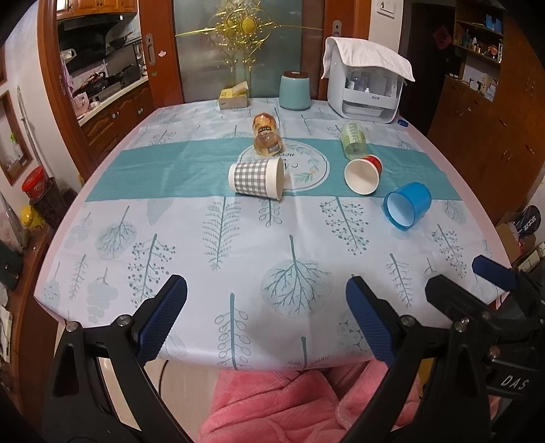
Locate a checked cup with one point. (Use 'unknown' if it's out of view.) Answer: (x=256, y=177)
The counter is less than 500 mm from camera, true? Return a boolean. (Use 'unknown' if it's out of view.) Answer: True
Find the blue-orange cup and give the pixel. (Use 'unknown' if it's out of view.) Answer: unknown
